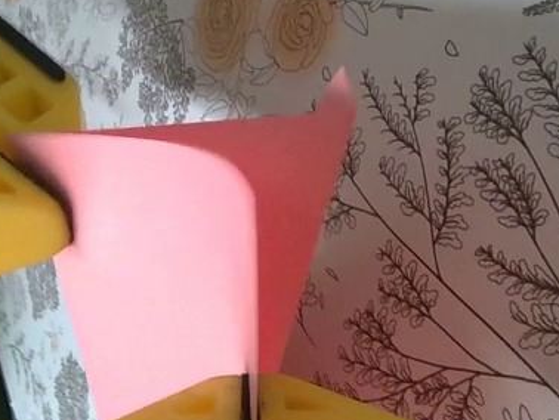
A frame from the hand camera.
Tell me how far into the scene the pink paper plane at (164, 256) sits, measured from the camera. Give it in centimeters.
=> 11.5
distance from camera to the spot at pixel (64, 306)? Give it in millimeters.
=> 317
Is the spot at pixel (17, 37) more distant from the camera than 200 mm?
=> no
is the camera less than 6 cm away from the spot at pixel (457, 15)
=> no
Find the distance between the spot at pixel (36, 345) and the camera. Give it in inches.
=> 14.3
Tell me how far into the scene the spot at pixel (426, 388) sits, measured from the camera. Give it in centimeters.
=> 12.4
